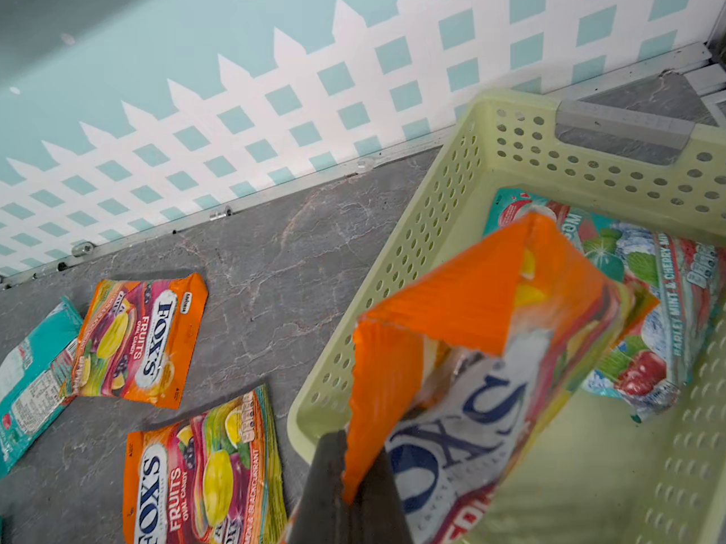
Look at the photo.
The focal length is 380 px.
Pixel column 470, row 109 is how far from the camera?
306 mm
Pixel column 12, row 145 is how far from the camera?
404 mm
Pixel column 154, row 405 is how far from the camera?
389 mm
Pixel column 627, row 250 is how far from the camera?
285 mm
